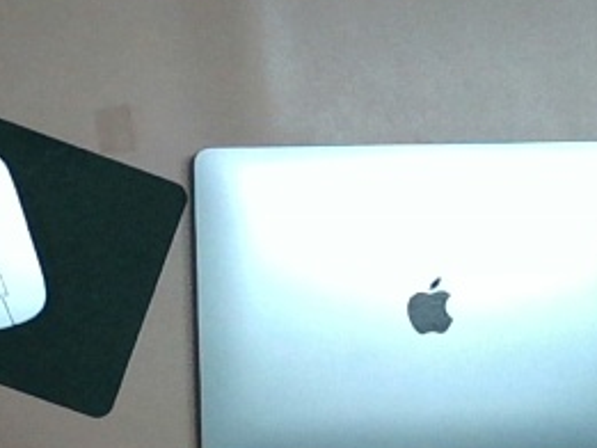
The distance between the lens and the spot at (x=321, y=69) is 59.8 centimetres.
The distance from the camera to the spot at (x=113, y=101) is 57.2 centimetres.
Measured from the camera, the spot at (x=380, y=286) is 59.1 centimetres away.
The spot at (x=280, y=225) lies at a distance from the spot at (x=40, y=238) of about 15.5 centimetres.
The estimated distance from the spot at (x=552, y=302) to the spot at (x=321, y=69) is 21.7 centimetres.
